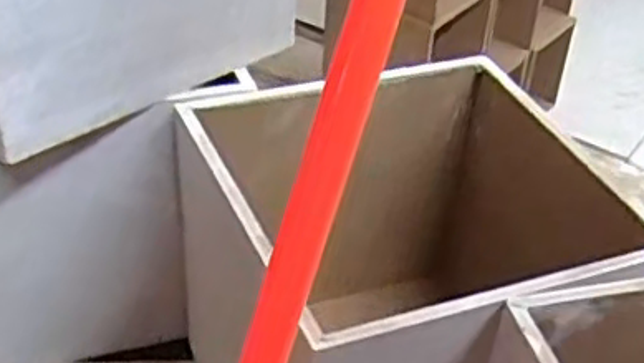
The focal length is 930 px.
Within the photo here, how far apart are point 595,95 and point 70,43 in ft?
3.070

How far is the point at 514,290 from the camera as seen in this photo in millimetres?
232

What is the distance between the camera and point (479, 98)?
0.335 meters

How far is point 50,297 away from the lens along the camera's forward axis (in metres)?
0.330

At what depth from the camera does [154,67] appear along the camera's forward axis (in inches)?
11.33

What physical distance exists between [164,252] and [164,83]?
71 mm

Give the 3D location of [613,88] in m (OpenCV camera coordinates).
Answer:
(0.356, -0.112, 1.142)

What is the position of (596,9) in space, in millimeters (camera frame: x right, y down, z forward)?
(384, -239, 1316)

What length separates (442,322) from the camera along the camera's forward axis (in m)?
0.226

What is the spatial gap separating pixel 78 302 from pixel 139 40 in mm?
108

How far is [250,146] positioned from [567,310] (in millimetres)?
124

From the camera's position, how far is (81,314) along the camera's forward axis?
33.9 cm

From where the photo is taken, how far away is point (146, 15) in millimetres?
276

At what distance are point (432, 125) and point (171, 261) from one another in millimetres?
107

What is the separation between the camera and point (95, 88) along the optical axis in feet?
0.901

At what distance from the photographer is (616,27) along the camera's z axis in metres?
1.276

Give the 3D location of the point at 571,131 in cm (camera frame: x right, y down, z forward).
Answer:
(28.3, -5.5, 105.4)

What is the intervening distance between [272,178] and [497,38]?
698mm
